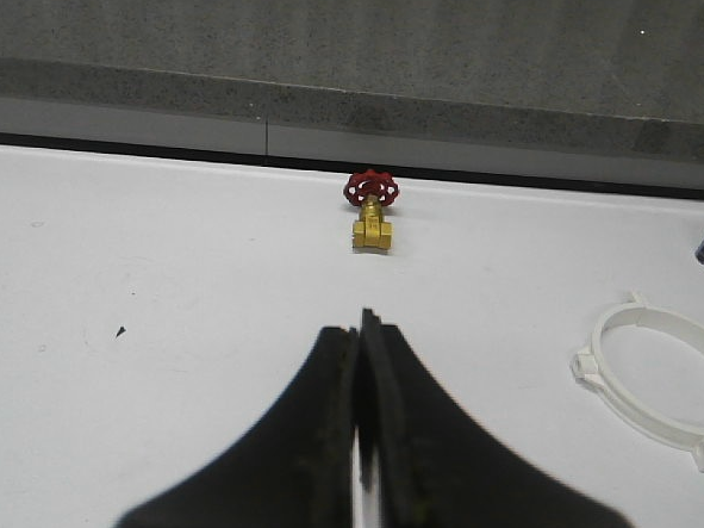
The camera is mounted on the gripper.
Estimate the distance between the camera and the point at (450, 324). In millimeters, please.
470

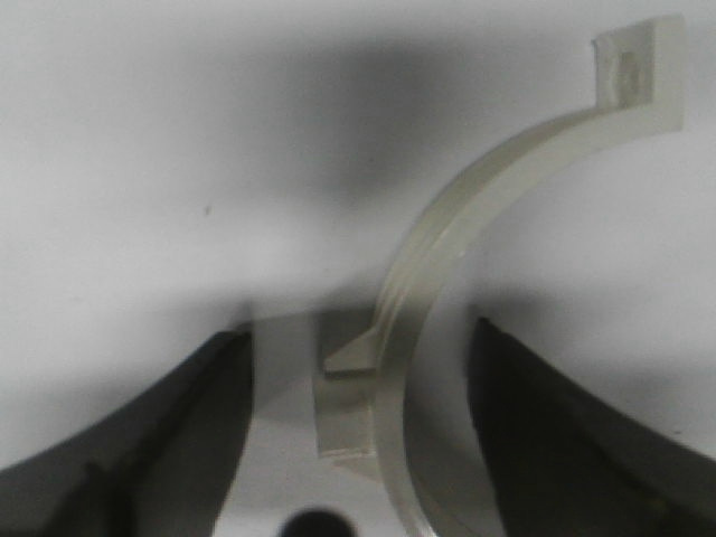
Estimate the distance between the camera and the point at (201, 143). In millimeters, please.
114

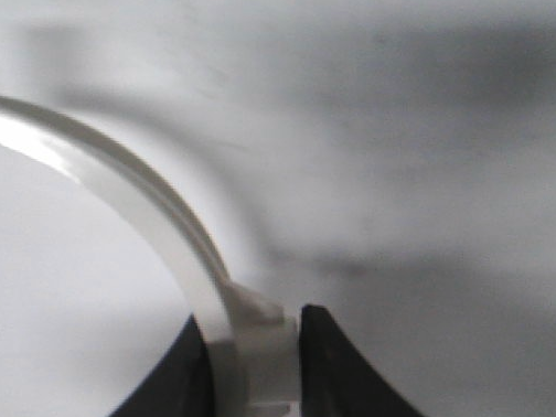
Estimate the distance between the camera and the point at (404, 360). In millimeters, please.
148

